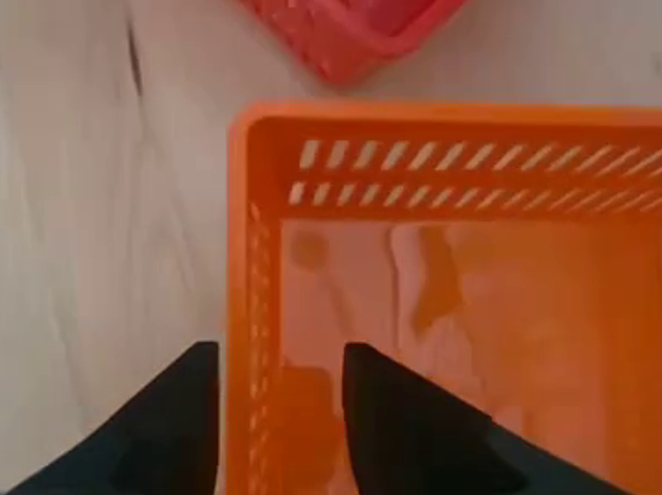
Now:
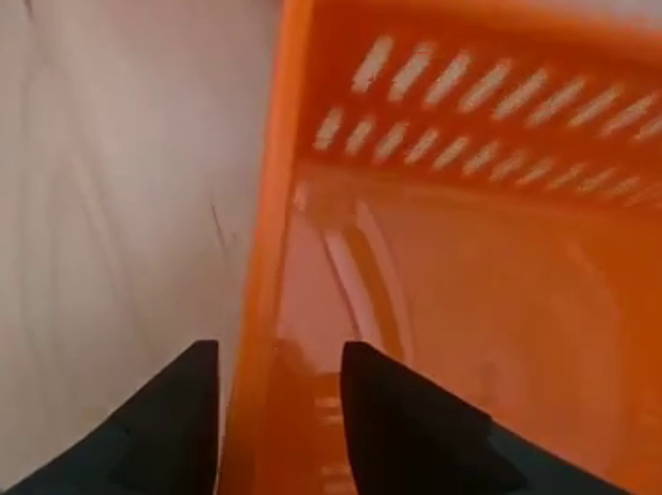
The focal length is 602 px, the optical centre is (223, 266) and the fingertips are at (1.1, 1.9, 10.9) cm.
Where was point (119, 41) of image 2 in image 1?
[204, 124]
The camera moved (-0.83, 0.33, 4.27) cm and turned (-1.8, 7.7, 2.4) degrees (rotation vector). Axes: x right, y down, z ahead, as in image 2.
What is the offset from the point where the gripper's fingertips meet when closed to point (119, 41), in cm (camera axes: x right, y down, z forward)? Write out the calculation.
Same point in image 1: (204, 124)
Lens distortion: small
With the camera's turn undone = (204, 124) rotated by (1.8, -7.7, -2.4) degrees = (115, 104)
Shift in y = 104 - 41 = 63 px
Pixels from centre = 104 - 266 = -162 px
Depth = (focal length · move down - pixels from centre · move ahead) / shift = (602 · 0.33 - (-162) · 4.27) / 63 = (198.66 - (-691.74)) / 63 = 890.4 / 63 = 14.1 cm
Right of the camera = (x - centre x) · depth / focal length = (119 - 223) · 14.1 / 602 = -2.4 cm
Down from the camera = (y - centre y) · depth / focal length = (41 - 266) · 14.1 / 602 = -5.3 cm
From the fingertips = (right, down, depth) - fingertips = (-2.4, -5.3, 14.1) - (1.1, 1.9, 10.9) = (-3.5, -7.2, 3.2) cm
Between the fingers? no
